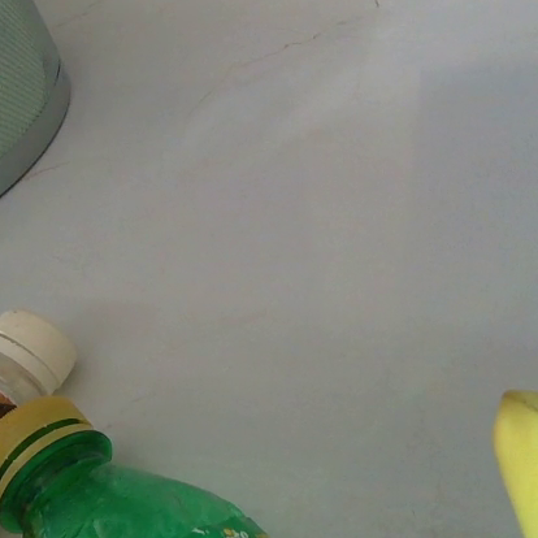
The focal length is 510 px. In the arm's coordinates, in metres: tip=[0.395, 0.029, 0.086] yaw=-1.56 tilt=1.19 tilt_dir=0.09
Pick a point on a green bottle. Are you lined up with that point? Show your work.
Green bottle: at (59, 491)
Spot straight below the gripper: (288, 508)
Offset right in the image ~ -0.053 m
Offset up in the image ~ -0.003 m
Image right, in the arm's axes = (cos(yaw), sin(yaw)) = (cos(-1.56), sin(-1.56)) = (0.011, -1.000)
Image up, in the arm's axes = (-sin(yaw), cos(yaw)) = (1.000, 0.011)
Move = offset right * image right + offset up * image up = -0.053 * (0.011, -1.000) + (-0.003) * (1.000, 0.011) = (-0.004, 0.053) m
Target = tip + move = (0.395, 0.029) + (-0.004, 0.053) = (0.391, 0.082) m
Length of the move = sqrt((-0.004)**2 + 0.053**2) = 0.053 m
Lined up (within 0.02 m)? 0.053 >= 0.02, so no
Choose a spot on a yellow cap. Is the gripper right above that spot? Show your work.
Yellow cap: at (44, 420)
Spot straight below the gripper: (288, 508)
Offset right in the image ~ -0.061 m
Offset up in the image ~ 0.015 m
Image right, in the arm's axes = (cos(yaw), sin(yaw)) = (cos(-1.56), sin(-1.56)) = (0.011, -1.000)
Image up, in the arm's axes = (-sin(yaw), cos(yaw)) = (1.000, 0.011)
Move = offset right * image right + offset up * image up = -0.061 * (0.011, -1.000) + 0.015 * (1.000, 0.011) = (0.014, 0.061) m
Target = tip + move = (0.395, 0.029) + (0.014, 0.061) = (0.409, 0.090) m
Length of the move = sqrt(0.014**2 + 0.061**2) = 0.063 m
Lined up (within 0.02 m)? 0.063 >= 0.02, so no
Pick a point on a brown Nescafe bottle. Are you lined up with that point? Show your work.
Brown Nescafe bottle: at (24, 358)
Spot straight below the gripper: (288, 508)
Offset right in the image ~ -0.082 m
Offset up in the image ~ 0.041 m
Image right, in the arm's axes = (cos(yaw), sin(yaw)) = (cos(-1.56), sin(-1.56)) = (0.011, -1.000)
Image up, in the arm's axes = (-sin(yaw), cos(yaw)) = (1.000, 0.011)
Move = offset right * image right + offset up * image up = -0.082 * (0.011, -1.000) + 0.041 * (1.000, 0.011) = (0.040, 0.082) m
Target = tip + move = (0.395, 0.029) + (0.040, 0.082) = (0.435, 0.111) m
Length of the move = sqrt(0.040**2 + 0.082**2) = 0.091 m
Lined up (within 0.02 m)? 0.091 >= 0.02, so no
